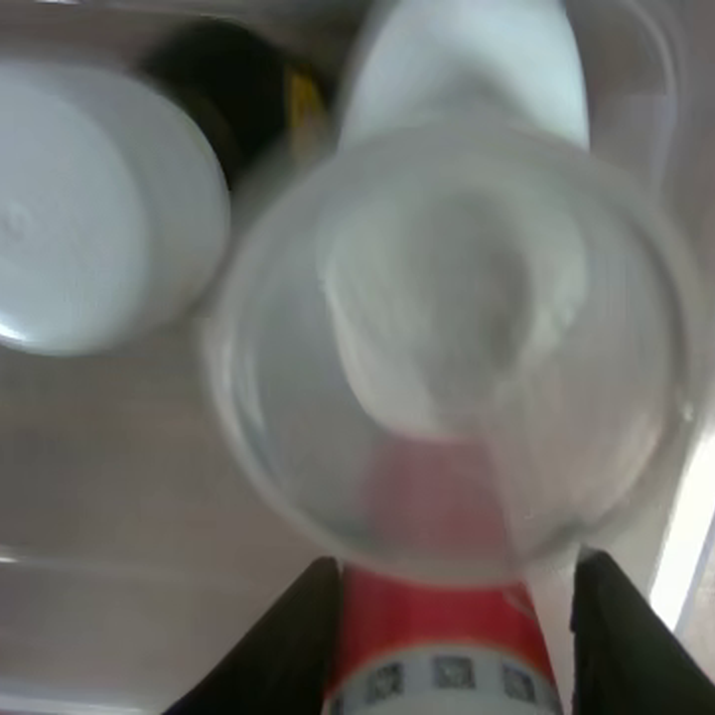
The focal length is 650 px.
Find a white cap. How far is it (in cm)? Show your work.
Position in the image: (48, 205)
Edge pixels: (43, 354), (62, 63)
Size in pixels = √((62 − 43)² + (354 − 63)²) = 292 px
True size ≈ 3.0 cm
Distance = focal length × true size ÷ size in pixels = 650 × 3.0 ÷ 292 = 6.7 cm
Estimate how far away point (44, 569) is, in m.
0.227
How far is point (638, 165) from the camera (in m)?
0.172
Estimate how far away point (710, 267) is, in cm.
18.1
